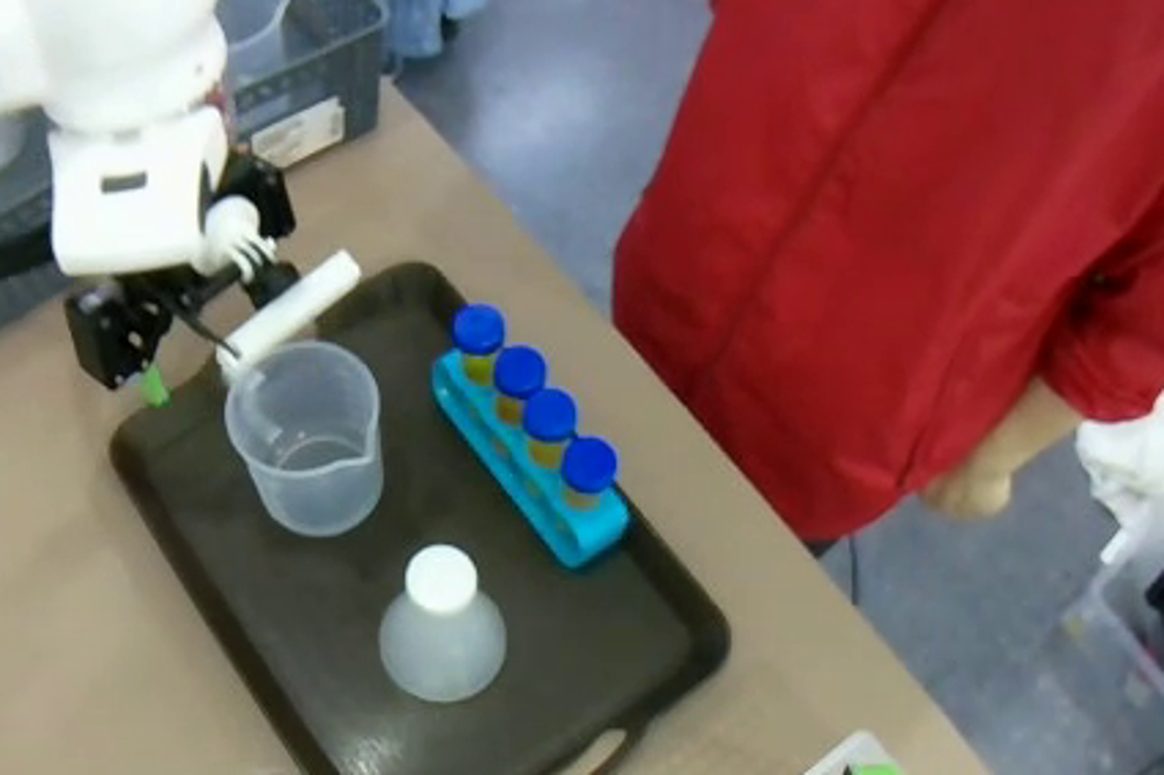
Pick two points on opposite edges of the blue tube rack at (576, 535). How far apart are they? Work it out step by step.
Physical size ~ 17.8 cm
Opposite edges: (433, 370), (610, 547)
Size in pixels = sqrt((610 - 433)**2 + (547 - 370)**2) = 250 px
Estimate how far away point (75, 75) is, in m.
0.341
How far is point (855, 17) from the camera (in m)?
0.515
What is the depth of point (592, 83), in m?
2.137
